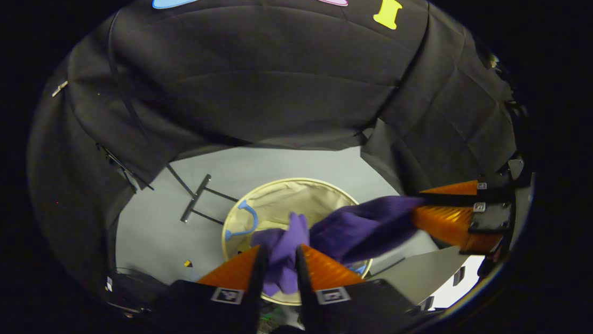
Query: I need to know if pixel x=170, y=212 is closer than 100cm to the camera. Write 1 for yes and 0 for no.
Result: 1
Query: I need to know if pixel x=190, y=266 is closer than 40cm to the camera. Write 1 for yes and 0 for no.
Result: 0
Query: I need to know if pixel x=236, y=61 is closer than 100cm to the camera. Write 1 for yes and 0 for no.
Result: 1
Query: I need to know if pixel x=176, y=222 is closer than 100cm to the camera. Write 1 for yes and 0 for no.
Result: 1
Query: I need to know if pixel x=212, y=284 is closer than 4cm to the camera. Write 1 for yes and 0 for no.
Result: 0
